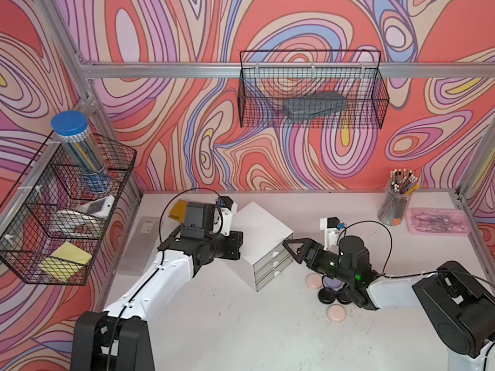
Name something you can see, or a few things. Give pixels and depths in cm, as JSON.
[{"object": "white drawer cabinet", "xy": [262, 255], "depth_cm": 88.6}, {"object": "mesh pen holder cup", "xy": [395, 206], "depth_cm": 108.7}, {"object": "white item in left basket", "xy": [104, 206], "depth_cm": 74.1}, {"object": "black earphone case", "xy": [326, 295], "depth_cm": 95.2}, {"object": "pink earphone case front", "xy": [334, 310], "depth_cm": 92.8}, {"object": "clear plastic box", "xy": [146, 232], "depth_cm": 108.3}]
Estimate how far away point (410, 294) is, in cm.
61.2
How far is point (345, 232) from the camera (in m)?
0.87
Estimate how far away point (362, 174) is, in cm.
121.7
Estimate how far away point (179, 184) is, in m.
1.24
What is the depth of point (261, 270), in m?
0.92
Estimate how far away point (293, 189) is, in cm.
125.8
